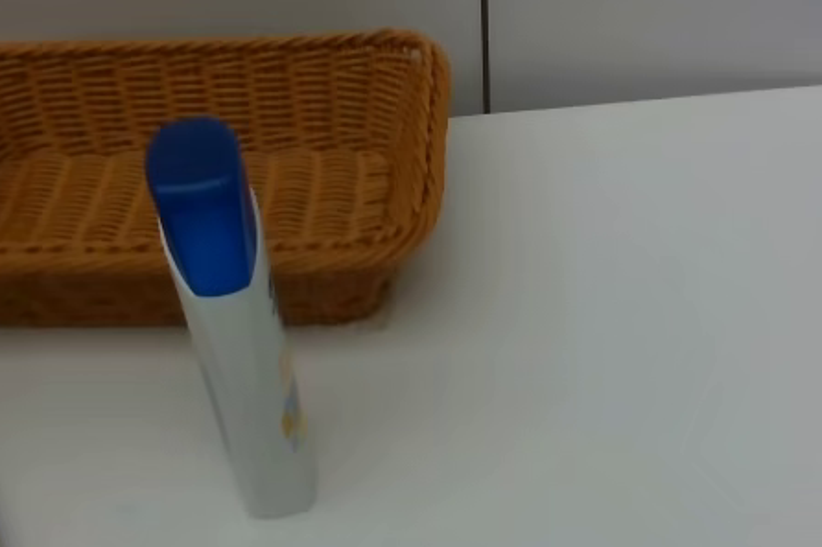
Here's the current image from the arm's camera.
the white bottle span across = 32 millimetres
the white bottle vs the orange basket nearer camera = The white bottle
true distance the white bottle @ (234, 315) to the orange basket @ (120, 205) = 274 millimetres
